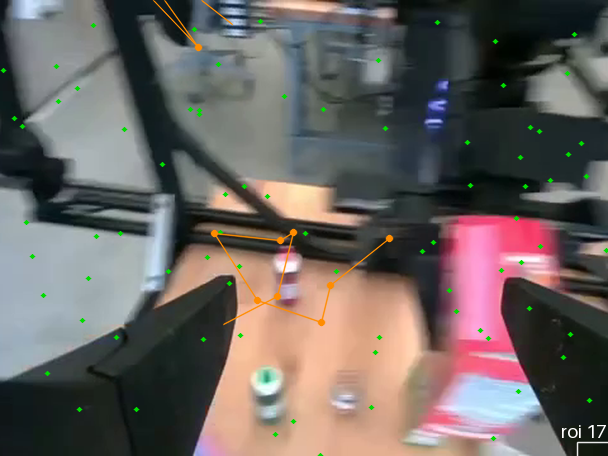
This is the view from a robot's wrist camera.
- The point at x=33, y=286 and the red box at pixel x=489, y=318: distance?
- The point at x=33, y=286 and the red box at pixel x=489, y=318 are 1.94 meters apart.
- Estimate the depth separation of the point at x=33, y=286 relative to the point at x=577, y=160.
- From the camera, the point at x=33, y=286 is more distant than the point at x=577, y=160 by 1.54 meters.
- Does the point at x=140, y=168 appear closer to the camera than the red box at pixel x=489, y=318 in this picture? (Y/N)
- N
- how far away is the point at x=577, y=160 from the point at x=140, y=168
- The real-world distance between the point at x=140, y=168 and the point at x=577, y=160 is approximately 2.32 meters.
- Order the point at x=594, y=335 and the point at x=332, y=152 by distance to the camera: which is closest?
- Measured from the camera, the closer of the point at x=594, y=335 and the point at x=332, y=152 is the point at x=594, y=335.
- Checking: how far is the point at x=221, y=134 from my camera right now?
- The point at x=221, y=134 has a depth from the camera of 2.46 meters.
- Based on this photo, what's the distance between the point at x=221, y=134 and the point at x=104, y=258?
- Taking depth into account, the point at x=221, y=134 and the point at x=104, y=258 are 1.00 meters apart.
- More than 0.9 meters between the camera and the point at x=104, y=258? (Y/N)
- Y
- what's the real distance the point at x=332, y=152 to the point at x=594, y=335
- The direct distance between the point at x=332, y=152 and the point at x=594, y=335 works out to 2.13 meters.
